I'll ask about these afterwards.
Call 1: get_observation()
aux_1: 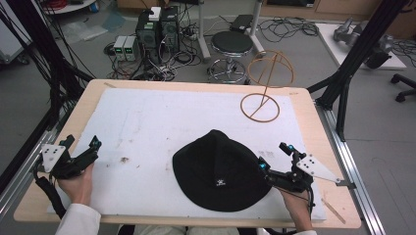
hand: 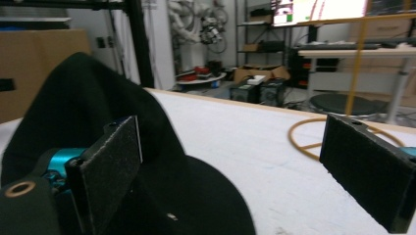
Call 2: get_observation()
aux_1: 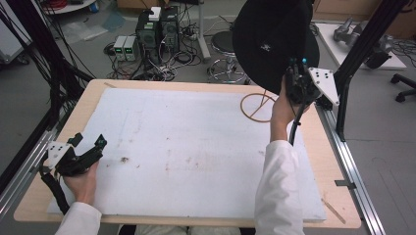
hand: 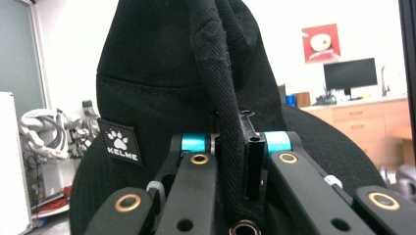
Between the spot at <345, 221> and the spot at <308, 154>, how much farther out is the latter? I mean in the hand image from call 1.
101 millimetres

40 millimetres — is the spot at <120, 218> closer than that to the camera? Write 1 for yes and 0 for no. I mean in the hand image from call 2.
0

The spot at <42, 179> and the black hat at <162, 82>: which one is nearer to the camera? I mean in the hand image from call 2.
the black hat at <162, 82>

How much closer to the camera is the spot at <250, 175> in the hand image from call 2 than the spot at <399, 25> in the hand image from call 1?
1773 millimetres

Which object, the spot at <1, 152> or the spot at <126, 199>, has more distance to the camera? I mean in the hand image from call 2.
the spot at <1, 152>

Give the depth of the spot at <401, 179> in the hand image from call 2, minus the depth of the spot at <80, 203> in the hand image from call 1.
1586 millimetres

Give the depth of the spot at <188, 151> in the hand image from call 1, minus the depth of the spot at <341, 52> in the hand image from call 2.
-2356 millimetres

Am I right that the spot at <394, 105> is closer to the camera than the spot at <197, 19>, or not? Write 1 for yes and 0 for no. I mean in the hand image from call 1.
1

